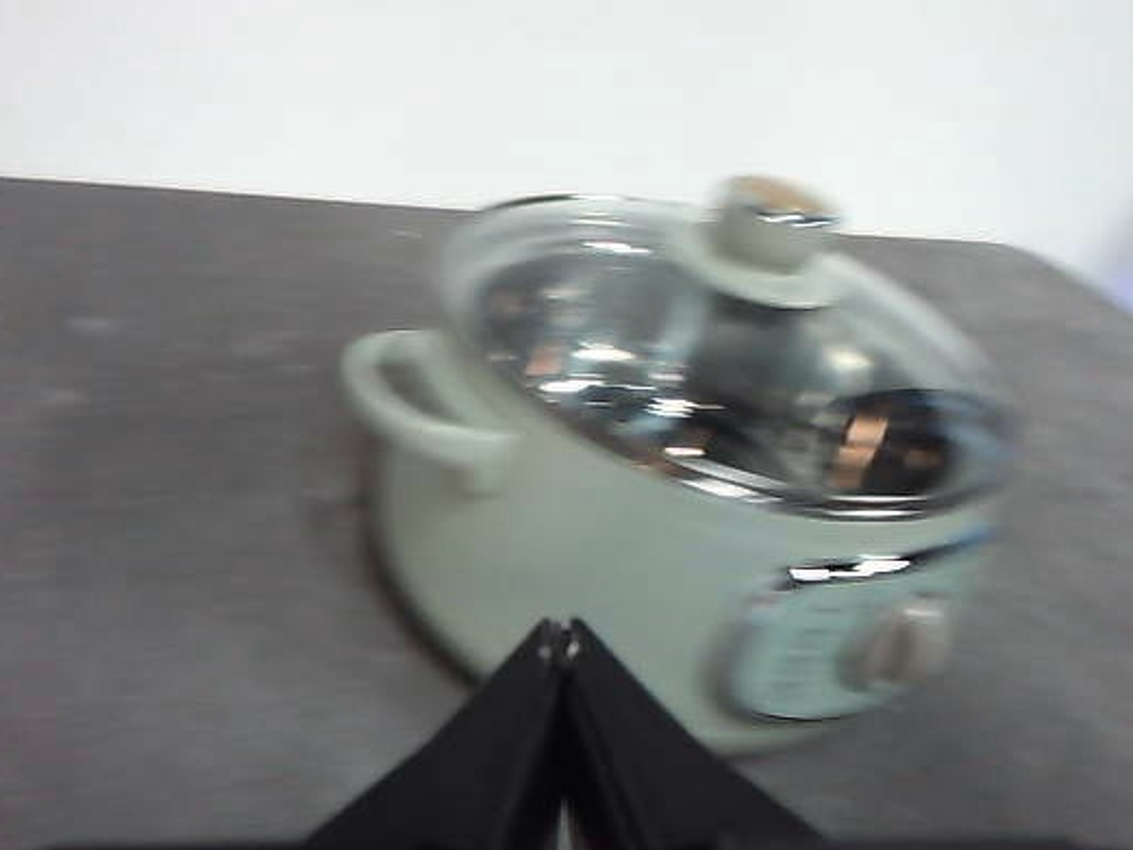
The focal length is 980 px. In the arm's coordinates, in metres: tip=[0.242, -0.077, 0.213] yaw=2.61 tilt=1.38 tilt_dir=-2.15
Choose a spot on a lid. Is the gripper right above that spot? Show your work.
Lid: pixel (714, 320)
Where the gripper would land: below the picture
Error right in the picture ≈ 0.075 m
Error up in the picture ≈ 0.259 m
Picture right, in the arm's axes = (cos(yaw), sin(yaw)) = (cos(2.61), sin(2.61)) = (-0.862, 0.507)
Picture up, in the arm's axes = (-sin(yaw), cos(yaw)) = (-0.507, -0.862)
Move = error right × picture right + error up × picture up = 0.075 × (-0.862, 0.507) + 0.259 × (-0.507, -0.862) = (-0.196, -0.185) m
Target = tip + move = (0.242, -0.077) + (-0.196, -0.185) = (0.046, -0.262) m
Distance to move = √((-0.196)² + (-0.185)²) = 0.270 m
Lined up (within 0.02 m)? 0.270 ≥ 0.02, so no
